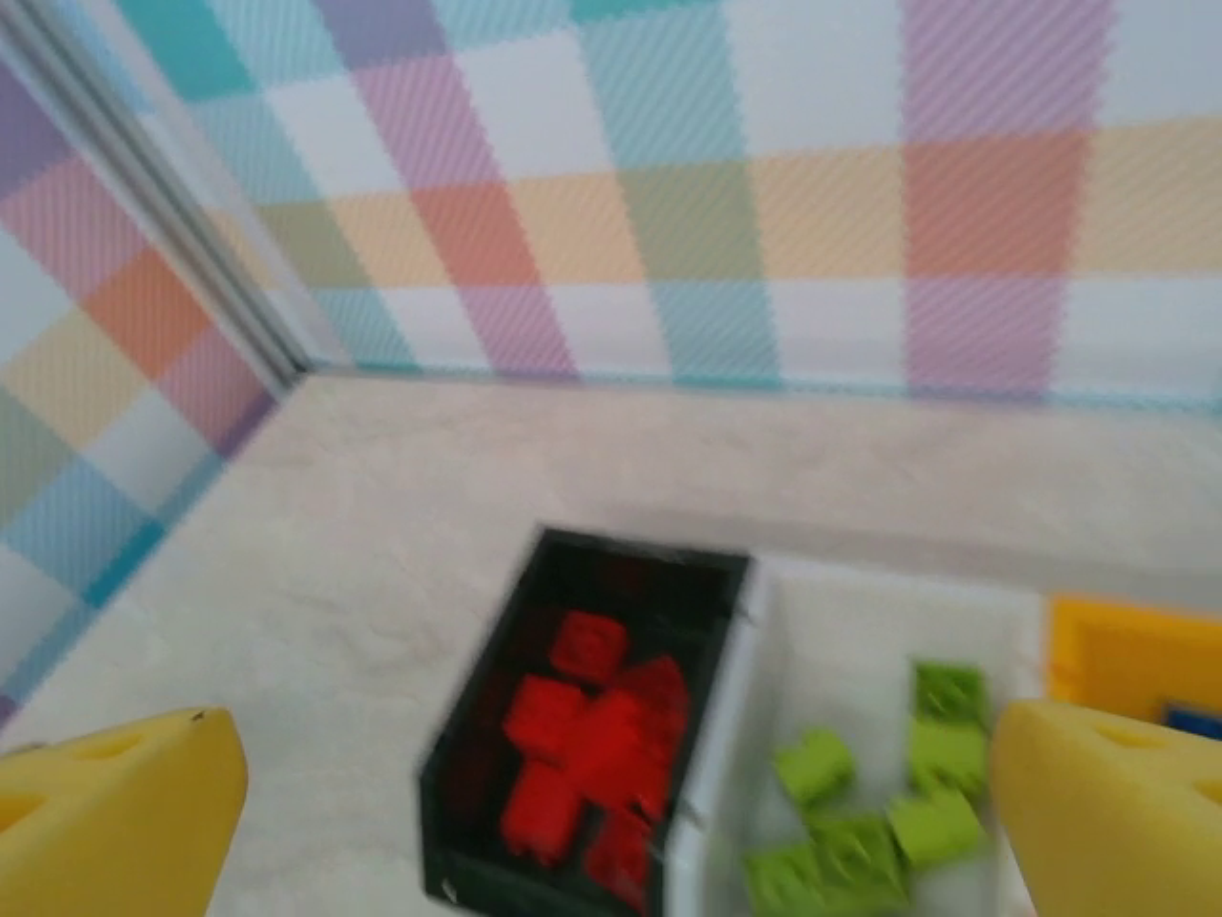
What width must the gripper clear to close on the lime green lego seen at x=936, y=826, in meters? 0.033 m
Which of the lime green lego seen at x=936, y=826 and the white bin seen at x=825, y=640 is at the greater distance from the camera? the white bin
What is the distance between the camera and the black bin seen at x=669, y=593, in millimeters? 397 mm
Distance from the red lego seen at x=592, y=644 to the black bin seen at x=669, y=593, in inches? 2.2 in
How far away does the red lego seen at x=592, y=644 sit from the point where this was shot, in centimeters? 41.6 cm
